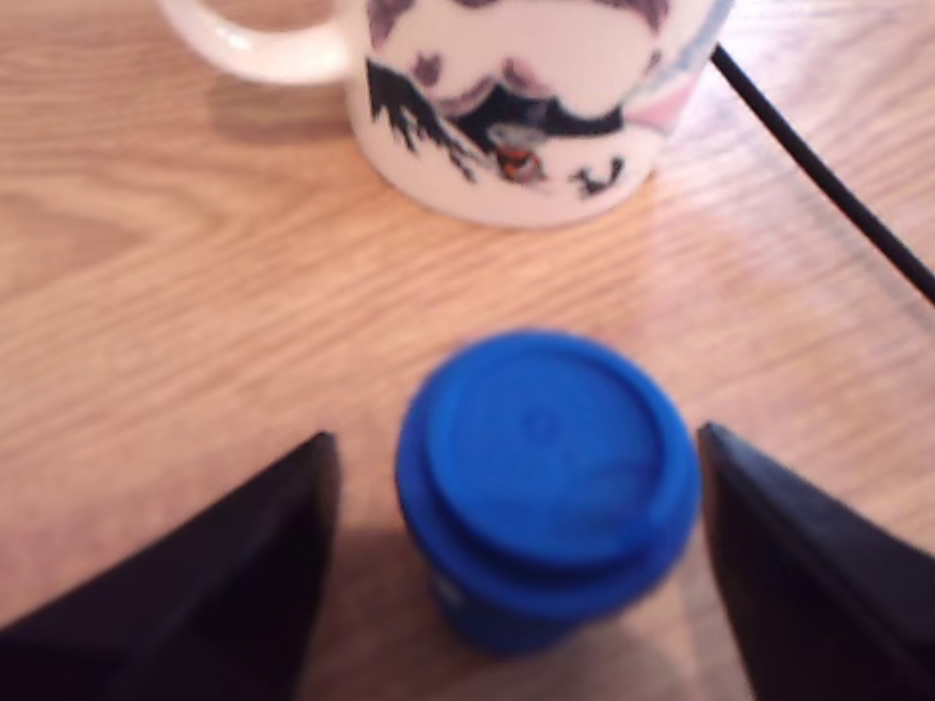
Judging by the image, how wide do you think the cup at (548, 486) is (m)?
0.035m wide.

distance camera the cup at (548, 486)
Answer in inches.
Depth: 4.1in.

